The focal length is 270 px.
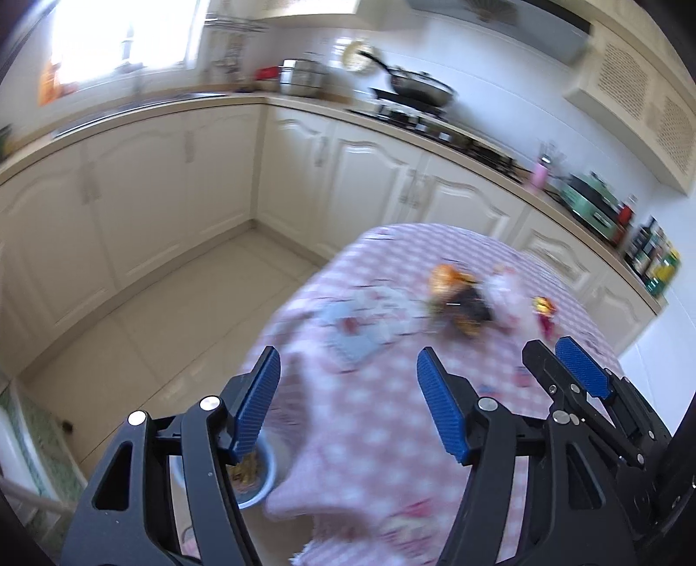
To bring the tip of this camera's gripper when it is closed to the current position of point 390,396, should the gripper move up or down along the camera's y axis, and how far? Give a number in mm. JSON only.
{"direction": "down", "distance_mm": 54}

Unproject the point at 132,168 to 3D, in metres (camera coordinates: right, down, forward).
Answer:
(-0.779, -0.413, 0.667)

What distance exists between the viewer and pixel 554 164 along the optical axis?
0.965 metres

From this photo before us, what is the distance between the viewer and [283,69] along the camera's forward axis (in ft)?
3.814

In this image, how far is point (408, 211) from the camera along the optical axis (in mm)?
1004

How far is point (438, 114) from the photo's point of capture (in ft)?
3.406

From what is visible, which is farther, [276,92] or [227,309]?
[276,92]

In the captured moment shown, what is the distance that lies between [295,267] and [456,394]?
52.72 inches

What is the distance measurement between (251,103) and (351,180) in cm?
61.7

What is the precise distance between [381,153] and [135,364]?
124.7cm

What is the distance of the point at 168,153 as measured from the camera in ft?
2.553

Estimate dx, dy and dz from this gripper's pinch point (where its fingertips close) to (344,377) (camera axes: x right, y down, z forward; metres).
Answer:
(-0.002, 0.039, 0.070)

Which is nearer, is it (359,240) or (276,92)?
(359,240)

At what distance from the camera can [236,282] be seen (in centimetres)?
120.2

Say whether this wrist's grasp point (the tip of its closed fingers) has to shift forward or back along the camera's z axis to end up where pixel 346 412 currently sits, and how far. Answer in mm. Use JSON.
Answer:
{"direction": "forward", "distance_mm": 50}

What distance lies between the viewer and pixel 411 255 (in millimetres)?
360

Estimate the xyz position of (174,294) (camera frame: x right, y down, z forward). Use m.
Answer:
(-0.793, 0.049, 1.043)

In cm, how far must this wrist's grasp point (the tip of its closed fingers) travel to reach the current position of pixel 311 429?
8.8

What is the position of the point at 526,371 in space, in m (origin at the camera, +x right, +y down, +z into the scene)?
(0.205, 0.101, 0.249)

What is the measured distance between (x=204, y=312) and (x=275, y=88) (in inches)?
54.76

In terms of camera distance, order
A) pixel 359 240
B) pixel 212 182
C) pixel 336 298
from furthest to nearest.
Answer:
pixel 212 182, pixel 359 240, pixel 336 298

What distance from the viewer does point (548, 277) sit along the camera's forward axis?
1.462 feet

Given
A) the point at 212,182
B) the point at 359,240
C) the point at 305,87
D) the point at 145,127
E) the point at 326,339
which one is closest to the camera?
the point at 326,339

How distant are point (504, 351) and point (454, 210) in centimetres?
75.5

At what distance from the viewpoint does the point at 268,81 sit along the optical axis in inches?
51.96

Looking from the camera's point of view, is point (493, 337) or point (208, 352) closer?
point (493, 337)
